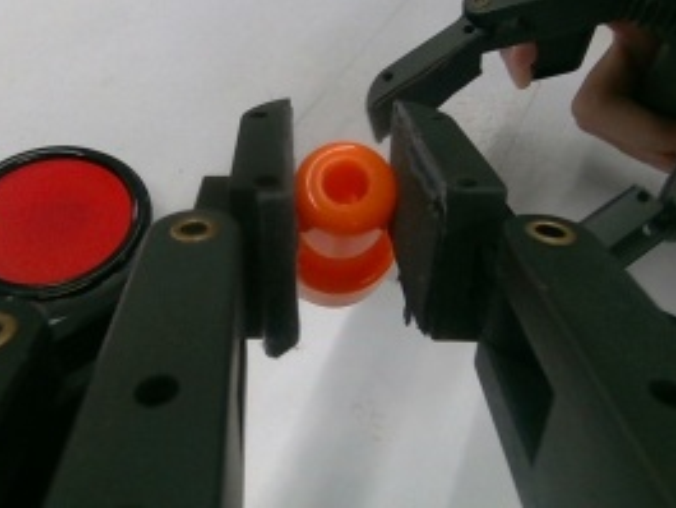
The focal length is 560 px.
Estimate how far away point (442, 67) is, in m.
0.160
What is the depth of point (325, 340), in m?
0.194
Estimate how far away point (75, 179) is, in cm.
20.7
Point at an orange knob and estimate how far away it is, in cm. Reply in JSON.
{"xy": [345, 190], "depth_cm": 10.9}
